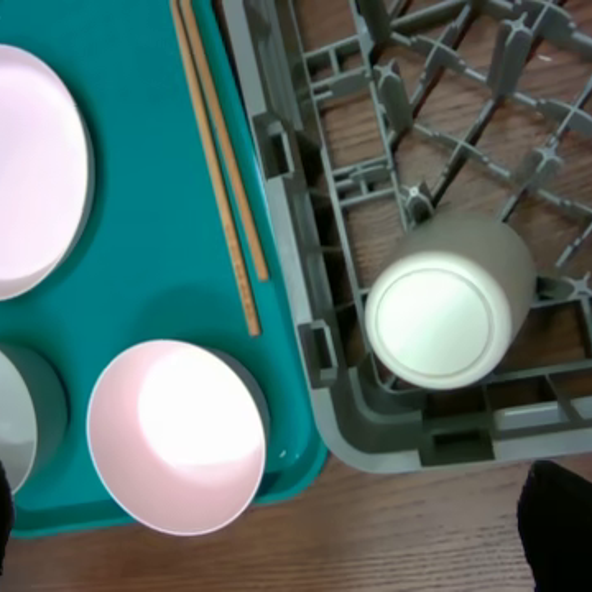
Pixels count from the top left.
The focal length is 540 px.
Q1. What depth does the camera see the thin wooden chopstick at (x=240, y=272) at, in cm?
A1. 34.3 cm.

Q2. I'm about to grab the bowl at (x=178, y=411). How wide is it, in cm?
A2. 11.7 cm.

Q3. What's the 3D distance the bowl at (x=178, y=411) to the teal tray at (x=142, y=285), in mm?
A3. 91 mm.

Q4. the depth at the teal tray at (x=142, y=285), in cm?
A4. 37.6 cm.

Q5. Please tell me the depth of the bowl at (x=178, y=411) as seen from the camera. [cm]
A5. 36.4 cm.

